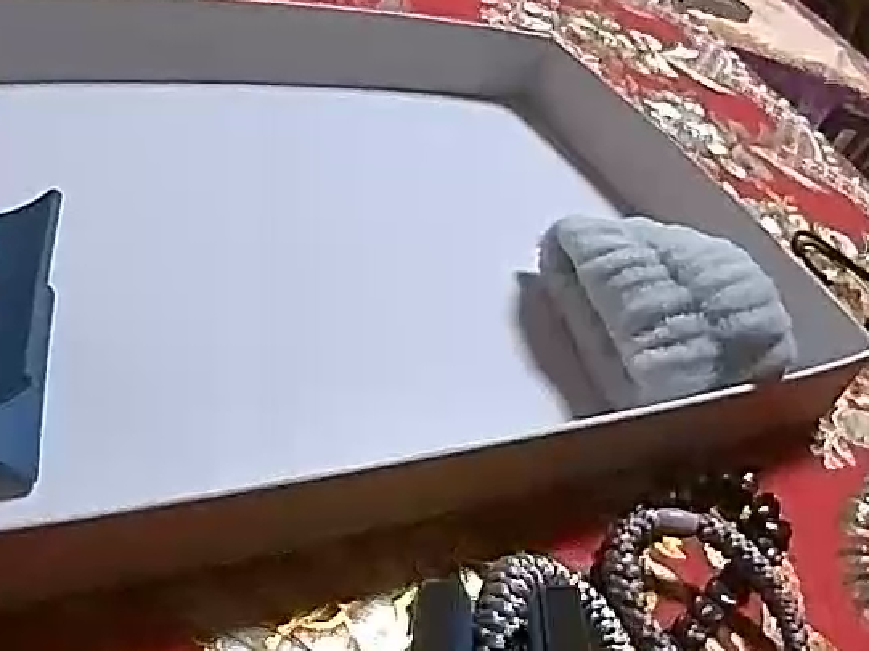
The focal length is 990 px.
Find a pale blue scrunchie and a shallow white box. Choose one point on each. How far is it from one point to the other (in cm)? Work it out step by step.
Pale blue scrunchie: at (667, 307), depth ≈ 27.5 cm
Shallow white box: at (310, 336), depth ≈ 26.4 cm
Offset across the image ≈ 9.8 cm
Depth offset = 27.5 - 26.4 = 1.1 cm
Distance = sqrt(offset across the image^2 + depth offset^2) = sqrt(9.8^2 + 1.1^2) = 9.9 cm
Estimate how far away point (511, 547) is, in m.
0.238
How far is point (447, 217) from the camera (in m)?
0.336
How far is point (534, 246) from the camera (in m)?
0.344
